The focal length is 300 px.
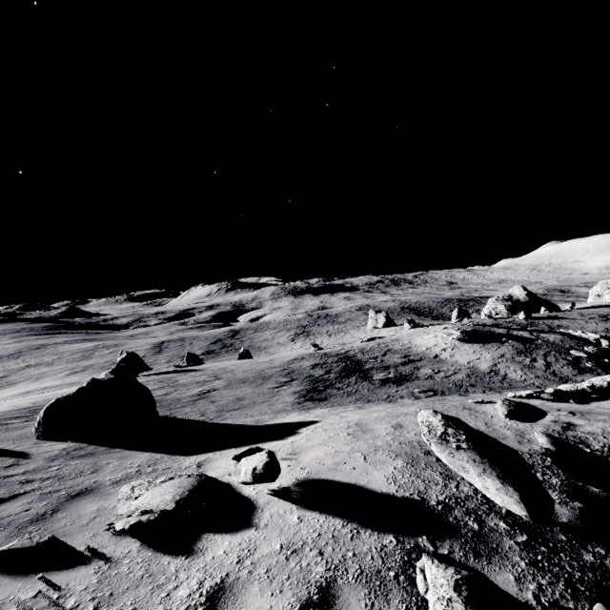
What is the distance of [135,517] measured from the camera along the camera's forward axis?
4441 millimetres

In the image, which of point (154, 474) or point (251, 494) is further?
point (154, 474)

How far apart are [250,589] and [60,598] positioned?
1986 millimetres

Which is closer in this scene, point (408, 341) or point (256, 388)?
point (256, 388)

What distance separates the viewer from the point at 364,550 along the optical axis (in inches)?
141

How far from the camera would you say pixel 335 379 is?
1923 centimetres

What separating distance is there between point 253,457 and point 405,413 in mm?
6122

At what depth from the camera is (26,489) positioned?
18.6 feet

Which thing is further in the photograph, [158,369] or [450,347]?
[158,369]

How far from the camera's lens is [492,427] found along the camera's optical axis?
789 cm

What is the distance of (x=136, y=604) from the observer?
10.2ft

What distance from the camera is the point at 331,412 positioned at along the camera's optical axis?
11375mm

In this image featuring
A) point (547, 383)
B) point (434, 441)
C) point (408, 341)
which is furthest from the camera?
point (408, 341)

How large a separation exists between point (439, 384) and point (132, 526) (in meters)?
17.4

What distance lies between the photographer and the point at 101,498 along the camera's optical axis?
5359 millimetres

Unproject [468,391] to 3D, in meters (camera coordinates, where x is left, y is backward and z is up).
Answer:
(-8.91, -16.62, -4.70)

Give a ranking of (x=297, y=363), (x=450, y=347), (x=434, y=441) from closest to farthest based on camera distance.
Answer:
(x=434, y=441), (x=297, y=363), (x=450, y=347)

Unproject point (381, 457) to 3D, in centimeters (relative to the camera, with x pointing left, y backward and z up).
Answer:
(-155, -615, -306)

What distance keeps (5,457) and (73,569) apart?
225 inches

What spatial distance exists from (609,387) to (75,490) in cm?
1506

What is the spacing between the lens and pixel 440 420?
4980mm

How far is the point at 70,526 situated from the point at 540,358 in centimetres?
2936

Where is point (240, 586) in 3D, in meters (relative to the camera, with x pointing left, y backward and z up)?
(0.68, -3.22, -2.98)
